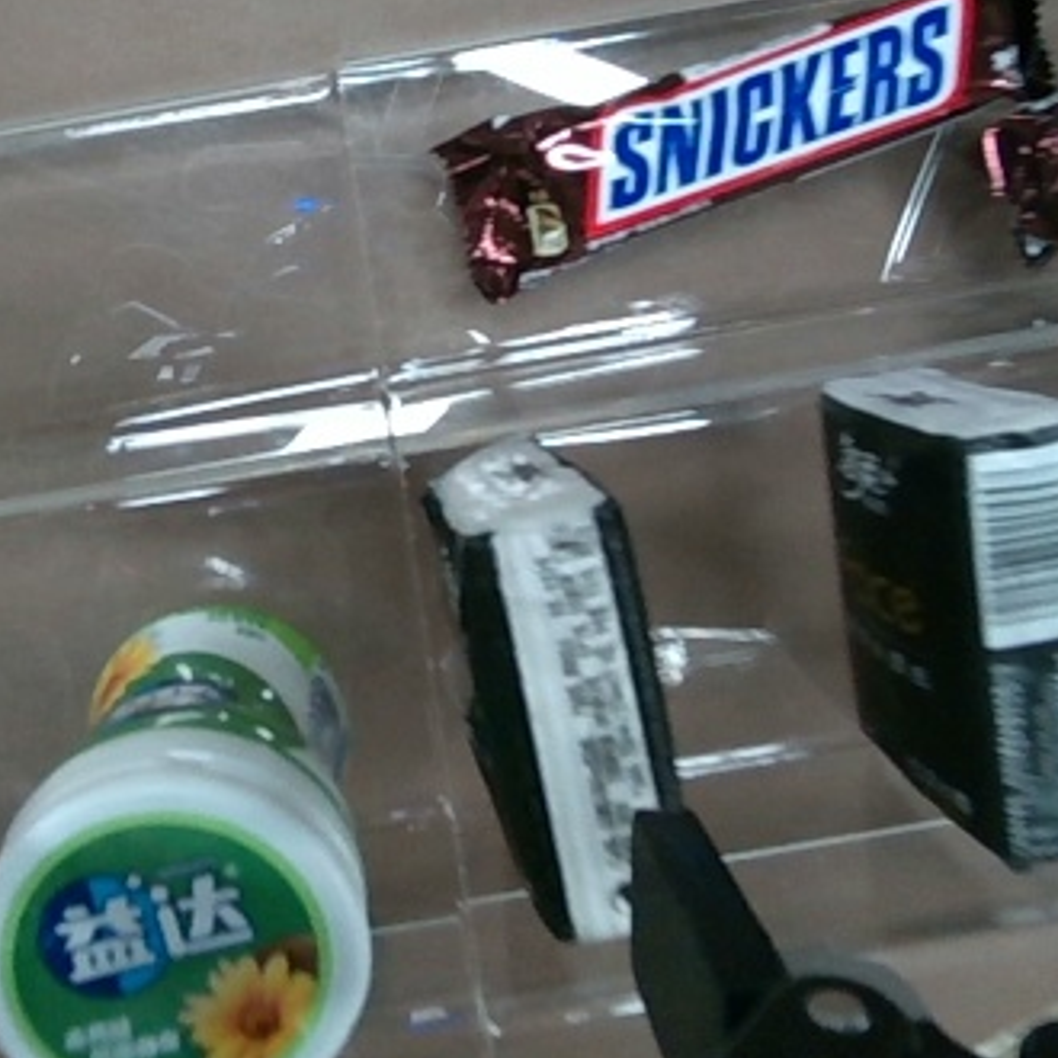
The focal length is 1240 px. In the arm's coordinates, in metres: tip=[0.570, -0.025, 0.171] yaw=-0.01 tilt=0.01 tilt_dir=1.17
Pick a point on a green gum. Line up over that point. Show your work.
Green gum: pixel (174, 947)
Spot straight below the gripper: (292, 758)
Error right in the picture ≈ -0.017 m
Error up in the picture ≈ -0.023 m
Picture right, in the arm's axes = (cos(yaw), sin(yaw)) = (cos(-0.01), sin(-0.01)) = (1.000, -0.010)
Picture up, in the arm's axes = (-sin(yaw), cos(yaw)) = (0.010, 1.000)
Move = error right × picture right + error up × picture up = -0.017 × (1.000, -0.010) + (-0.023) × (0.010, 1.000) = (-0.017, -0.023) m
Target = tip + move = (0.570, -0.025) + (-0.017, -0.023) = (0.553, -0.048) m
Distance to move = √((-0.017)² + (-0.023)²) = 0.029 m
Lined up before moving (within 0.02 m)? 0.029 ≥ 0.02, so no
